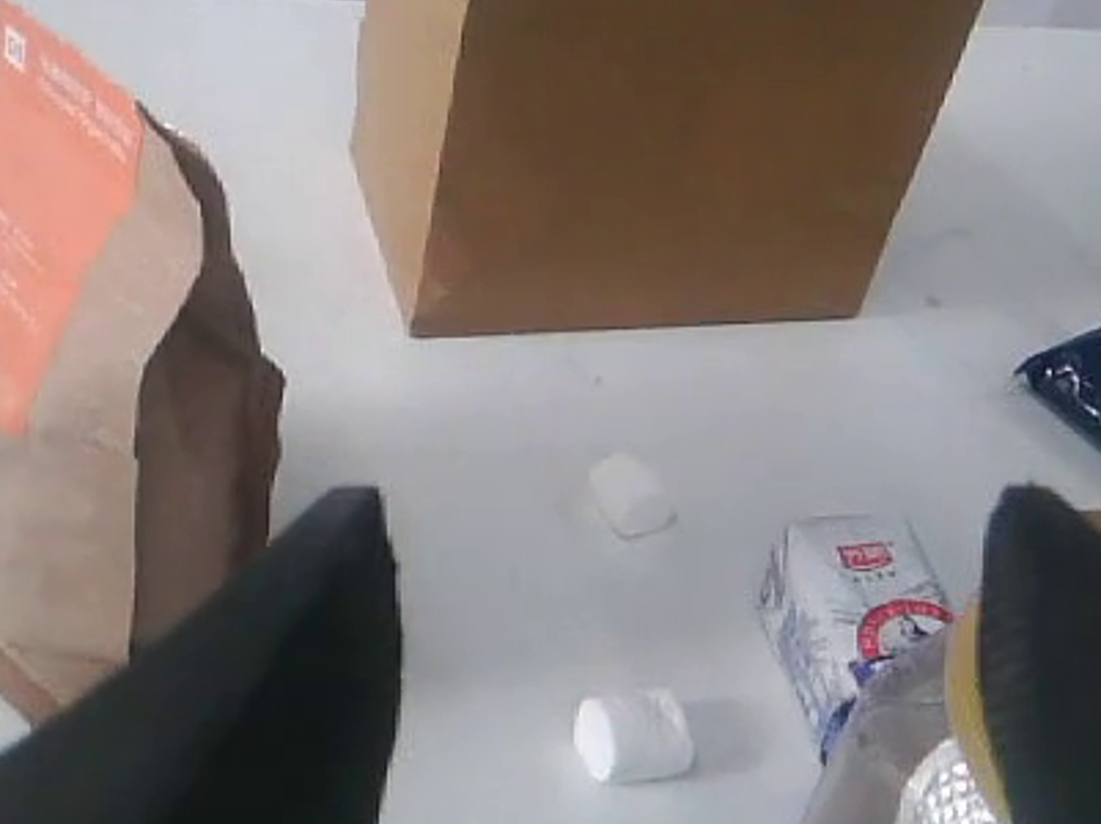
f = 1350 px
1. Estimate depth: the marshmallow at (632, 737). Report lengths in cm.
38.8 centimetres
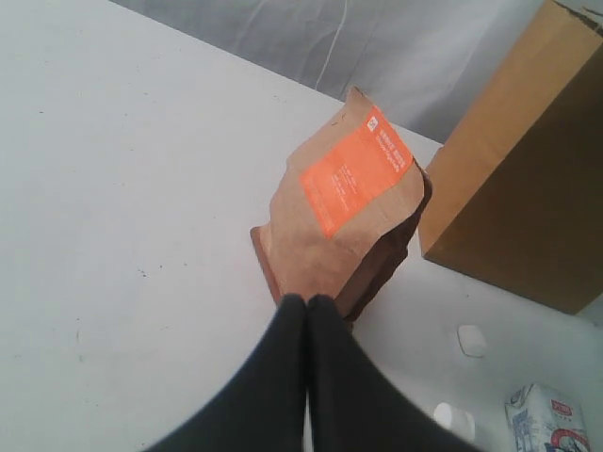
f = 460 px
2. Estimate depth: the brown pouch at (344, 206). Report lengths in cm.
33.8 centimetres
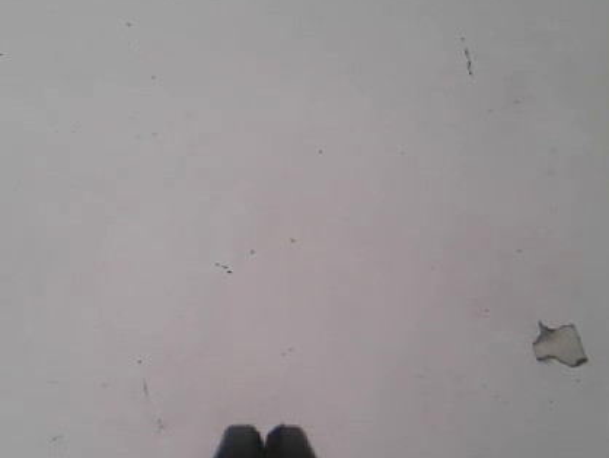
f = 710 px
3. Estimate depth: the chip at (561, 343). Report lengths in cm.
29.5 centimetres
